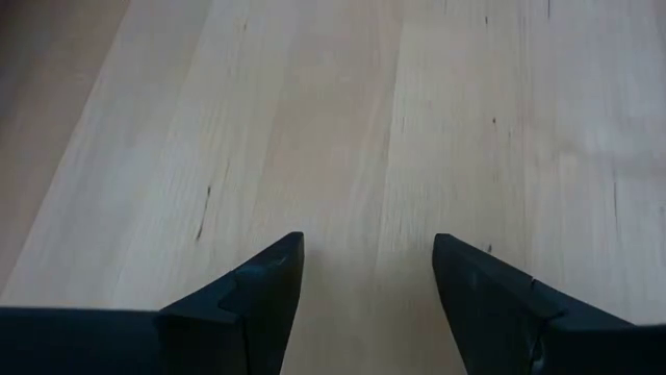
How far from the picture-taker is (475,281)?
0.263 ft

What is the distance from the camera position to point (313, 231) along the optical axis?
0.118 m

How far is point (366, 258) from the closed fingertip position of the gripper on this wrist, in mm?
4

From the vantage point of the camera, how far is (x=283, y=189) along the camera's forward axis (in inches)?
4.91

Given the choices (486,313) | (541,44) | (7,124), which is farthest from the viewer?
(7,124)

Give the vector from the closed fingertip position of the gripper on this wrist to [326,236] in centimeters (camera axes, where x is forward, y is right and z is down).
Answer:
(0.7, -1.3, -0.3)

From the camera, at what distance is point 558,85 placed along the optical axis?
12.1 centimetres

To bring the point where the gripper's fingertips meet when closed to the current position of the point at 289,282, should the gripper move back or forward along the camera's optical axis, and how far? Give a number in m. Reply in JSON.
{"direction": "back", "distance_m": 0.023}

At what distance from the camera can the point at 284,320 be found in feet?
0.276

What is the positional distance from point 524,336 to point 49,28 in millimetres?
241

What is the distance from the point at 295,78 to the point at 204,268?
8.2cm

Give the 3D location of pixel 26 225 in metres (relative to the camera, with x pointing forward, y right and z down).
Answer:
(0.137, -0.127, 0.014)

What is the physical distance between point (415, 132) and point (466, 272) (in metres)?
0.058

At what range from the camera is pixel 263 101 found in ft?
0.453

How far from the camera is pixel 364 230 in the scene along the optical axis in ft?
0.378

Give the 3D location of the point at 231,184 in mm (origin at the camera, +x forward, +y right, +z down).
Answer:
(129, -40, -2)

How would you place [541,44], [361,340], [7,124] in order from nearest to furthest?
[361,340] < [541,44] < [7,124]

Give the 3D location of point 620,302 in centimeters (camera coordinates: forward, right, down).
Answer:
(9.7, 8.3, 3.2)

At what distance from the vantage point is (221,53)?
0.150 metres

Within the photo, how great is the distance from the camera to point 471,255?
88 millimetres

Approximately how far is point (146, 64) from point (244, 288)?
13.6cm

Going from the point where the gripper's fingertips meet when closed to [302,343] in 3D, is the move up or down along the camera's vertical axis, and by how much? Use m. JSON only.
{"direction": "down", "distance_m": 0.029}

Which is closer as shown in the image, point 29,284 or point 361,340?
point 361,340

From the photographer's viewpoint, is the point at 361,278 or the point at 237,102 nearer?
the point at 361,278

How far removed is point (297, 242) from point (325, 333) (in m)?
0.033

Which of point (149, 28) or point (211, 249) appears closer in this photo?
point (211, 249)

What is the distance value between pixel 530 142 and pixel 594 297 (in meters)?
0.052
